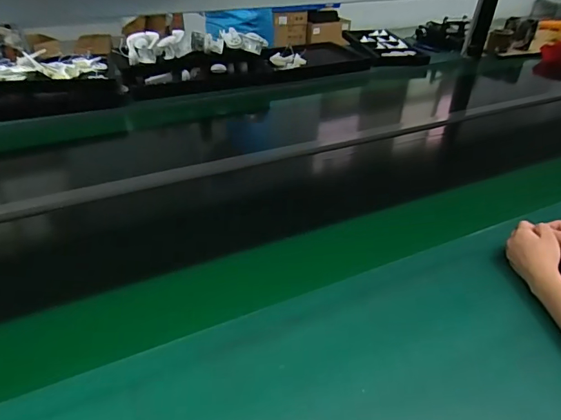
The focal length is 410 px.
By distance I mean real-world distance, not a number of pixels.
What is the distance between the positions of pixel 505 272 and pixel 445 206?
211mm

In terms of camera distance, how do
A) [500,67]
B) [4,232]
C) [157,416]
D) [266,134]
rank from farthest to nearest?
[266,134] → [500,67] → [4,232] → [157,416]

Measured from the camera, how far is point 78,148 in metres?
1.270

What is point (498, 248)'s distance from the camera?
0.706 m

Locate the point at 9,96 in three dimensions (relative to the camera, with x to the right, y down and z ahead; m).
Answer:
(-0.743, -0.312, 1.117)

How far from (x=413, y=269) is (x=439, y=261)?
5.9 centimetres

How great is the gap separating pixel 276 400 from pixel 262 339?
8.8cm

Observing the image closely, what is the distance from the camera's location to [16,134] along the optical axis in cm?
116.5

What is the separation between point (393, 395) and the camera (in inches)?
18.63

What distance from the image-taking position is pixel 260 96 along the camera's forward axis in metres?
1.396

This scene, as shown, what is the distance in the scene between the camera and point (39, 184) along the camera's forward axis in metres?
1.253

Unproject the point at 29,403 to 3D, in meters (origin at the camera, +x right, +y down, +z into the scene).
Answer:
(-0.282, 0.217, 0.457)

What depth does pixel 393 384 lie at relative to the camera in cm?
48.2

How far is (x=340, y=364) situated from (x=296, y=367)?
0.177ft

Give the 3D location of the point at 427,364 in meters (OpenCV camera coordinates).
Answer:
(0.181, 0.190, 0.503)

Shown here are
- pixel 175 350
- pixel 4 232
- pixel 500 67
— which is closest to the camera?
pixel 175 350

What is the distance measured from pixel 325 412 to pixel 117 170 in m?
1.107

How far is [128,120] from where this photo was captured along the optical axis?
4.171 ft

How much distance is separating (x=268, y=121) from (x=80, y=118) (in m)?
1.456

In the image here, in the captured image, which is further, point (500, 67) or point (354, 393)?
point (500, 67)

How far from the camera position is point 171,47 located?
1240 mm

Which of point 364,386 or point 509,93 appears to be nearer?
point 364,386
